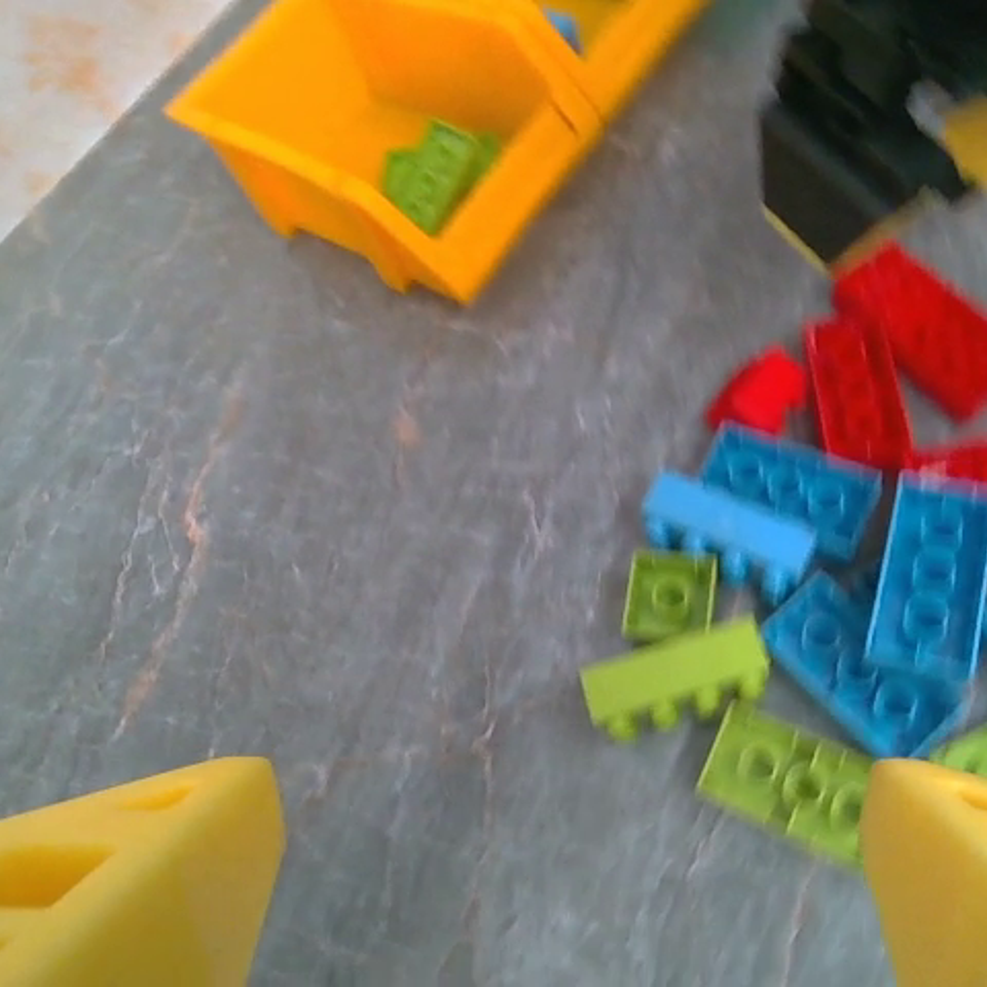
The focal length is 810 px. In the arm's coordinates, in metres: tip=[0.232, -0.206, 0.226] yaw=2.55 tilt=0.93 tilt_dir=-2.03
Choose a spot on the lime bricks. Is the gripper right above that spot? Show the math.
Lime bricks: at (677, 675)
Going straight down, the gripper lands at: (685, 863)
Error right in the image ≈ 0.003 m
Error up in the image ≈ 0.059 m
Image right, in the arm's axes = (cos(yaw), sin(yaw)) = (cos(2.55), sin(2.55)) = (-0.830, 0.558)
Image up, in the arm's axes = (-sin(yaw), cos(yaw)) = (-0.558, -0.830)
Move = error right × image right + error up × image up = 0.003 × (-0.830, 0.558) + 0.059 × (-0.558, -0.830) = (-0.035, -0.047) m
New position = tip + move = (0.232, -0.206) + (-0.035, -0.047) = (0.197, -0.253) m
Distance to move = √((-0.035)² + (-0.047)²) = 0.059 m
Lined up (within 0.02 m)? 0.059 ≥ 0.02, so no
